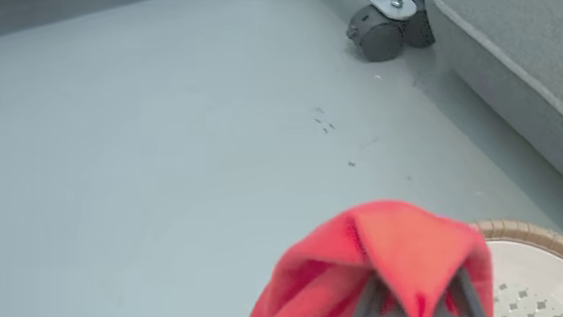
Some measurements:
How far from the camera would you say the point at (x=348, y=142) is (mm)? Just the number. 504
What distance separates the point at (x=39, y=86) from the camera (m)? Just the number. 0.547
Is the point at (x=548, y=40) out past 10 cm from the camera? Yes
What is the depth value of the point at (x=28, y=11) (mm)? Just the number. 622
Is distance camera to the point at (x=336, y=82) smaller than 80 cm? Yes
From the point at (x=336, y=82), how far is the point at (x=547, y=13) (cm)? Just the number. 24.4
